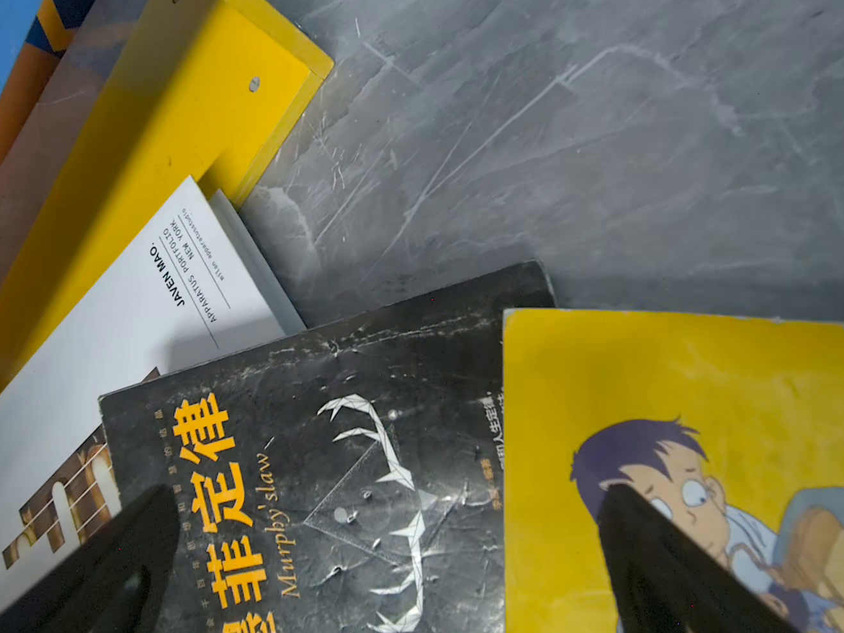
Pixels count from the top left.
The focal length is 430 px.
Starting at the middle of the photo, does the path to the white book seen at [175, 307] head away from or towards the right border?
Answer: away from
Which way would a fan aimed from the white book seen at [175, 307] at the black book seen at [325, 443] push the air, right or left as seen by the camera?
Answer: right
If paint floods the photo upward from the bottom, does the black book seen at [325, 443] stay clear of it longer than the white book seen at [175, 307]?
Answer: no
